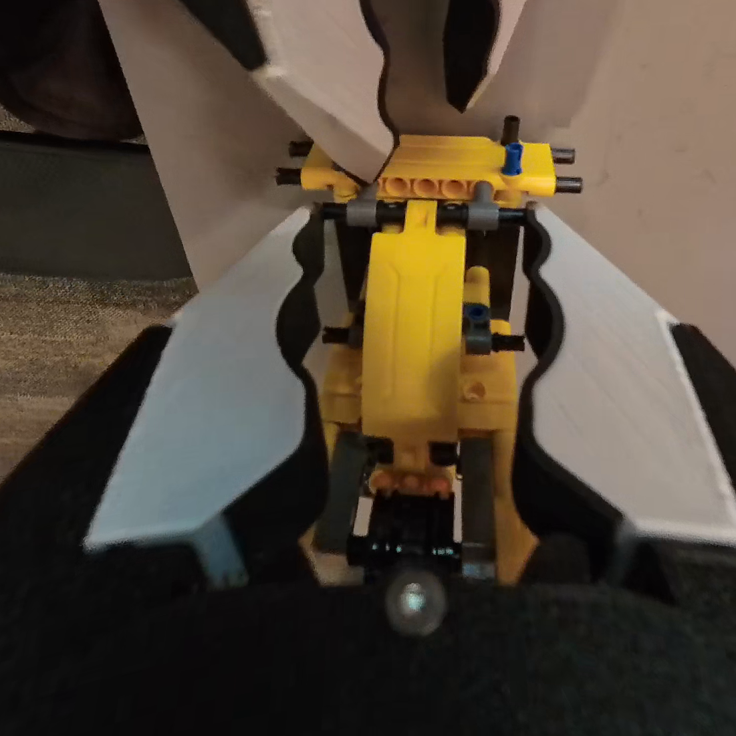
### Report the depth value at the spot at pixel 729,573. Answer in a sentence.
In this image, the depth of the spot at pixel 729,573 is roughly 60 millimetres.

### please estimate depth for the spot at pixel 603,395
Answer in a sentence.
The spot at pixel 603,395 sits 78 millimetres from the camera.

### Measure how much further back the spot at pixel 513,267 is relative to the yellow brick-built model seen at 416,342. Answer in a sentence.
Seen from the camera, the spot at pixel 513,267 lies further off than the yellow brick-built model seen at 416,342 by about 27 millimetres.

### Which one's further back, the spot at pixel 93,537 or the spot at pixel 69,315? Answer in a sentence.
Of the spot at pixel 93,537 and the spot at pixel 69,315, the one with the larger depth is the spot at pixel 69,315.

### How far is the yellow brick-built model seen at 416,342 from the spot at pixel 513,267? Answer in a sentence.
The distance of the yellow brick-built model seen at 416,342 from the spot at pixel 513,267 is about 49 millimetres.

### Find the real distance, not the image one, between the spot at pixel 69,315 and the spot at pixel 2,306. Answer in a sentence.
The Euclidean distance from the spot at pixel 69,315 to the spot at pixel 2,306 measures 165 millimetres.

### Which lies at a shorter distance from the camera: the spot at pixel 607,513 or the spot at pixel 2,306? Answer in a sentence.
Of the spot at pixel 2,306 and the spot at pixel 607,513, the one nearer the lens is the spot at pixel 607,513.

### The spot at pixel 603,395 is how far from the spot at pixel 729,573? Answer in a sentence.
The spot at pixel 603,395 lies at a distance from the spot at pixel 729,573 of about 26 millimetres.

